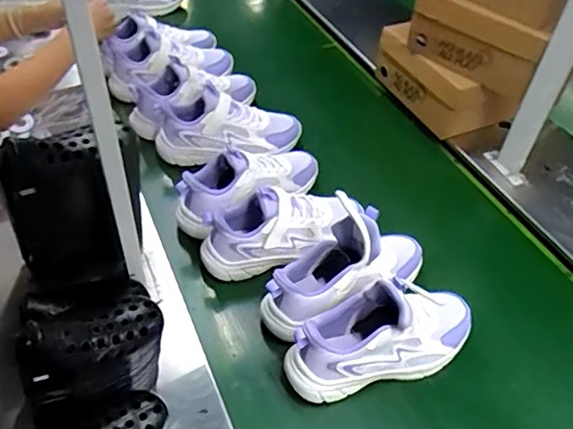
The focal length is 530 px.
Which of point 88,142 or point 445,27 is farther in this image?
point 445,27

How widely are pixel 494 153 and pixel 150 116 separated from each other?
62.4cm

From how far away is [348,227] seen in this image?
70.8 centimetres

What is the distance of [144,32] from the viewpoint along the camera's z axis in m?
1.072

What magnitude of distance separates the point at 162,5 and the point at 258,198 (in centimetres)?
84.9

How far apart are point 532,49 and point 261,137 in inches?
18.32

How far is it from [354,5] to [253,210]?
38.28 inches

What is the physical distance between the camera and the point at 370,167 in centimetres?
101.7

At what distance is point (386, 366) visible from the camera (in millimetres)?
653

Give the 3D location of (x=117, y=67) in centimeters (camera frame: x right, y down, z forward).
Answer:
(-34.1, -29.6, 107.1)

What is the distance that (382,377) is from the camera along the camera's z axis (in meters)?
0.667

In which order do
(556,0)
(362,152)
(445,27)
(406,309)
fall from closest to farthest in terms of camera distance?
(406,309) < (556,0) < (445,27) < (362,152)

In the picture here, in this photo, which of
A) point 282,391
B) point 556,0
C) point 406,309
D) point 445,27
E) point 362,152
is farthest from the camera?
point 362,152

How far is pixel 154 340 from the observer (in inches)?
22.36

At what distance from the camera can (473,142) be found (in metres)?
1.053

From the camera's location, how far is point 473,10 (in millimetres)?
865

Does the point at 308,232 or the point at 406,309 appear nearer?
the point at 406,309

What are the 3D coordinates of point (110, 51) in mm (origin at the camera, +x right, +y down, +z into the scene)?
(-339, -315, 1025)

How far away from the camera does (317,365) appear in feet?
2.037

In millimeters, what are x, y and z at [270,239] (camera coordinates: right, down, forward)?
(-22, 36, 750)

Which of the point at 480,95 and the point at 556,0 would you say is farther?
the point at 480,95

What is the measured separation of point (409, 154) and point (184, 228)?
459 millimetres

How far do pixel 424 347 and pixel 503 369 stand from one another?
0.123m
